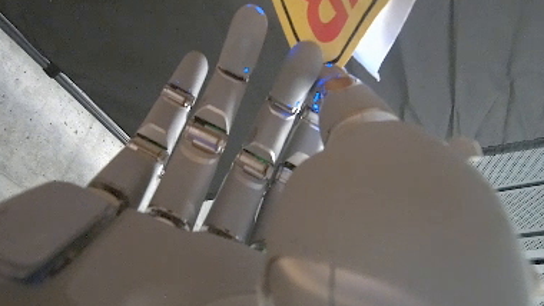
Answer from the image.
[INFO] farther item, pixel (483,57) vs pixel (145,103): pixel (145,103)
[INFO] depth to pixel (152,76): 67.7 centimetres
[INFO] distance from camera to pixel (47,56): 64.9 centimetres
